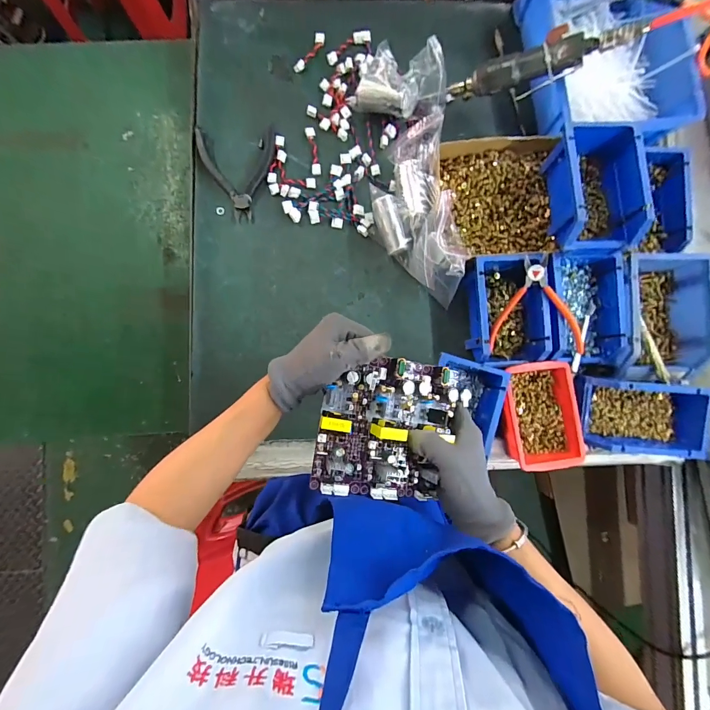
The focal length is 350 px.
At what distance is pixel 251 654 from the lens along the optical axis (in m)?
0.197

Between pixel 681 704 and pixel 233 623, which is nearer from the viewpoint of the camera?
pixel 233 623

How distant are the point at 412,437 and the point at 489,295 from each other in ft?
0.970

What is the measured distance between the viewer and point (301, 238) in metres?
0.554

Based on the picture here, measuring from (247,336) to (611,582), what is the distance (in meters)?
1.420

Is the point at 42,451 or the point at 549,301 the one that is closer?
the point at 549,301

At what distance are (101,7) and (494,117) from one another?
1678 millimetres

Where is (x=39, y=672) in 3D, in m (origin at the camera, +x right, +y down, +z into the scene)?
(-0.179, 0.180, 0.199)

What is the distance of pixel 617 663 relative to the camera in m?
0.299

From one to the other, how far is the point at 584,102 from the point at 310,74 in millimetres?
433

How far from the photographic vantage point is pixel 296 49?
0.572 metres

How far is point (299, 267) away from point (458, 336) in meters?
0.274

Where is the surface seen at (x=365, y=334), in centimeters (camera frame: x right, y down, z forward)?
(1.1, -2.1, 36.1)

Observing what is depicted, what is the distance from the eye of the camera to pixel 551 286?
493 millimetres

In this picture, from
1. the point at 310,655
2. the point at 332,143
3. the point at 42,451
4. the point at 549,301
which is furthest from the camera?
the point at 42,451

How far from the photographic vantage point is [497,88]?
52.0 centimetres

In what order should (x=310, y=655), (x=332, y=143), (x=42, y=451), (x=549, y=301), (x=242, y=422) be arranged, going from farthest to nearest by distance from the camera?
(x=42, y=451), (x=332, y=143), (x=549, y=301), (x=242, y=422), (x=310, y=655)

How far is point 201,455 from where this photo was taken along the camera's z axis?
13.56 inches

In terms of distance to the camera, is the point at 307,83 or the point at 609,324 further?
the point at 307,83

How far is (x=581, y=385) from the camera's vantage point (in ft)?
1.702

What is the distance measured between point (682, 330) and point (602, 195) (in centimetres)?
24.1

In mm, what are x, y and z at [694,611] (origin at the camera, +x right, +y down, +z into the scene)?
(552, 418, 572)

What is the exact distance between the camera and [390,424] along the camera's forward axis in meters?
0.347
